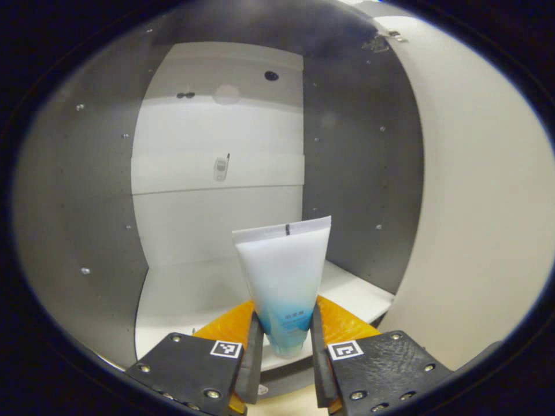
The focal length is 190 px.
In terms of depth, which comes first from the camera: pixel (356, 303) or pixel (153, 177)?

Pixel (356, 303).

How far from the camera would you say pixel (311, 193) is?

39 cm.

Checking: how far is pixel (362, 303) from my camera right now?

21 cm.

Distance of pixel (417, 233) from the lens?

18 cm.

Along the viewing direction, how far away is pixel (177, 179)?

31 cm.

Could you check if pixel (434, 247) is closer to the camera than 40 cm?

Yes.

